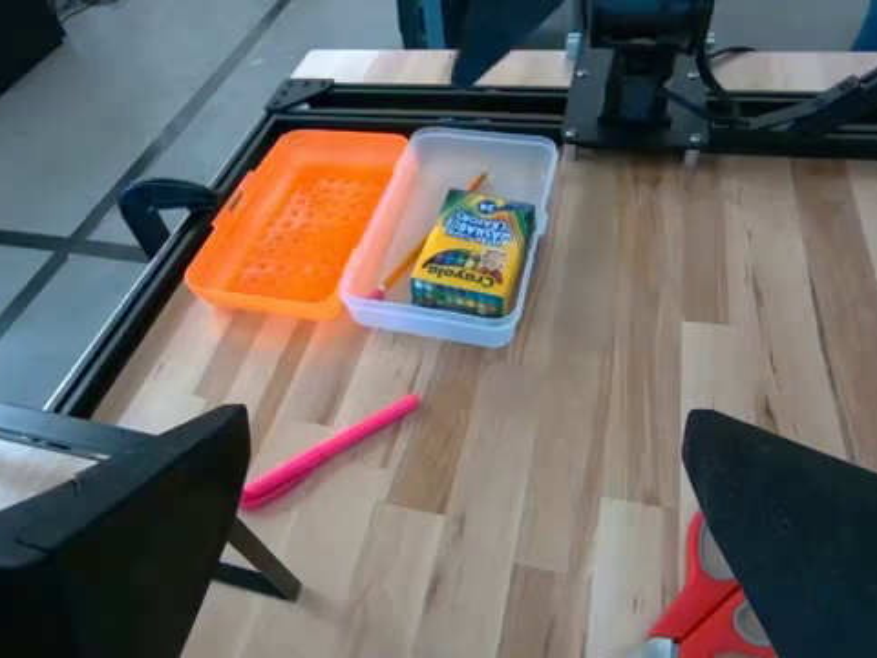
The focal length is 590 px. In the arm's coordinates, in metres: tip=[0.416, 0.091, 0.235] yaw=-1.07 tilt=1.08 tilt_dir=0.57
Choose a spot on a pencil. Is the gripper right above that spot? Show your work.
Pencil: at (432, 233)
Spot straight below the gripper: below the image
Error right in the image ≈ -0.034 m
Error up in the image ≈ 0.311 m
Image right, in the arm's axes = (cos(yaw), sin(yaw)) = (cos(-1.07), sin(-1.07)) = (0.480, -0.877)
Image up, in the arm's axes = (-sin(yaw), cos(yaw)) = (0.877, 0.480)
Move = error right × image right + error up × image up = -0.034 × (0.480, -0.877) + 0.311 × (0.877, 0.480) = (0.256, 0.179) m
Target = tip + move = (0.416, 0.091) + (0.256, 0.179) = (0.672, 0.270) m
Length of the move = √(0.256² + 0.179²) = 0.312 m
Lined up (within 0.02 m)? 0.312 ≥ 0.02, so no
